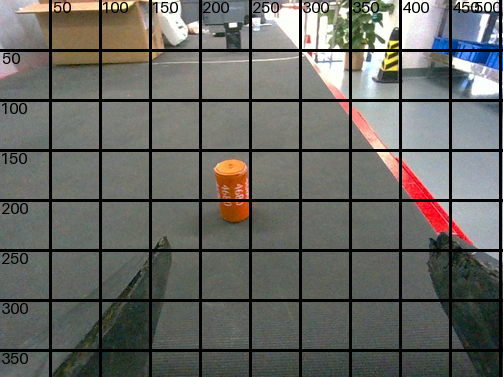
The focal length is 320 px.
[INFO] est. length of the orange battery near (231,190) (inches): 3
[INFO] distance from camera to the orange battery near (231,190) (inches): 16
